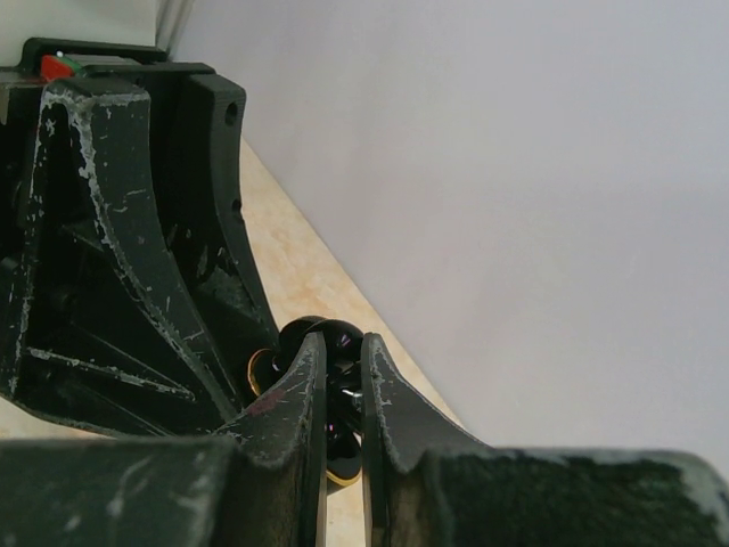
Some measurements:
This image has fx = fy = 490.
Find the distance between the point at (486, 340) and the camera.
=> Looks like 61.2 centimetres.
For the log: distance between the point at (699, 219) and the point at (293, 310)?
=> I'd say 43.9 centimetres.
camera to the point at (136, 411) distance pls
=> Around 15.1 centimetres.
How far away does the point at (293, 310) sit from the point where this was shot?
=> Close to 61.4 centimetres.
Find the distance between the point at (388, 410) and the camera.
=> The depth is 8.7 centimetres.
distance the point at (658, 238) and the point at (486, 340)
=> That's roughly 22.5 centimetres.
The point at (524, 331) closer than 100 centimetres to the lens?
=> yes
